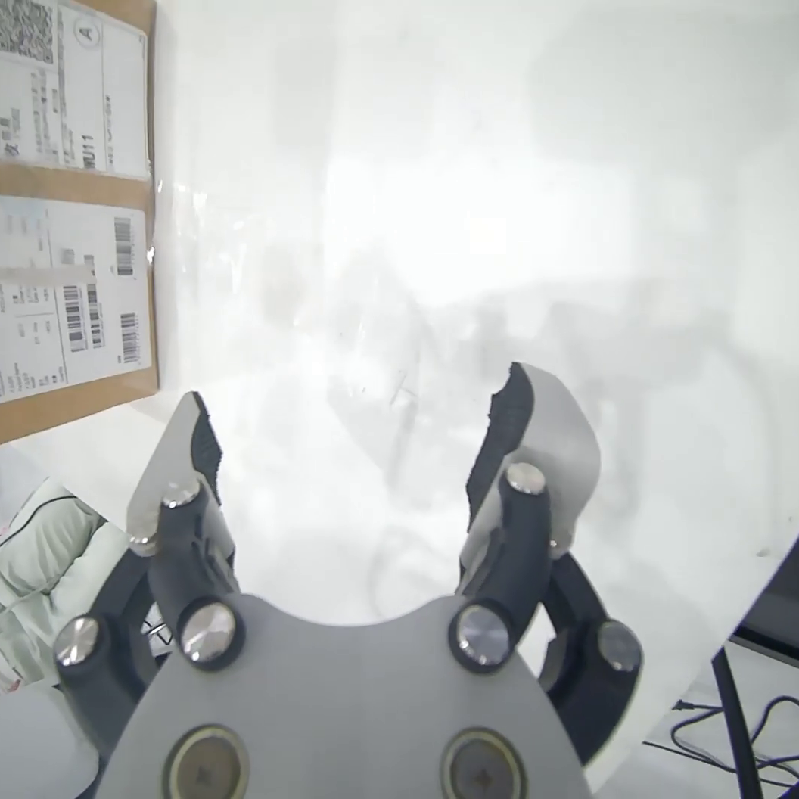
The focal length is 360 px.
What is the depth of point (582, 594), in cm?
7.5
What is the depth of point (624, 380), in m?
0.122
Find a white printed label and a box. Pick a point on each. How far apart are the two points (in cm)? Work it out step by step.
White printed label: at (48, 278), depth ≈ 17.9 cm
Box: at (21, 309), depth ≈ 17.2 cm
Gap across the image ≈ 1.9 cm
Depth gap = 17.9 − 17.2 = 0.7 cm
Straight-line distance = √(gap across the image² + depth gap²) = √(1.9² + 0.7²) = 2.0 cm
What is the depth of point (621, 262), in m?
0.114
